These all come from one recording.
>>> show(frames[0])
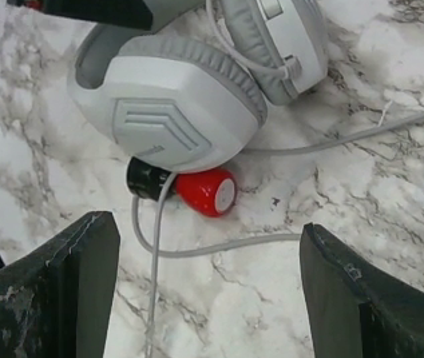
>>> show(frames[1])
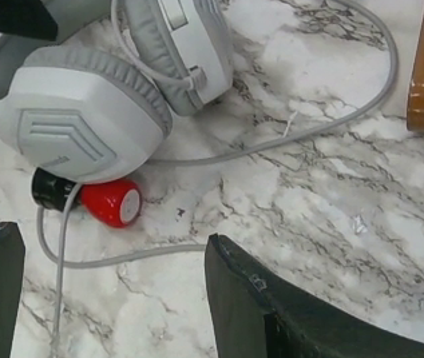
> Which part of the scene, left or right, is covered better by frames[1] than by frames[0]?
right
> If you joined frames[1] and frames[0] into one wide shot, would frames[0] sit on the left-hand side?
yes
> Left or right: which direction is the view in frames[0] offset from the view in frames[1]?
left
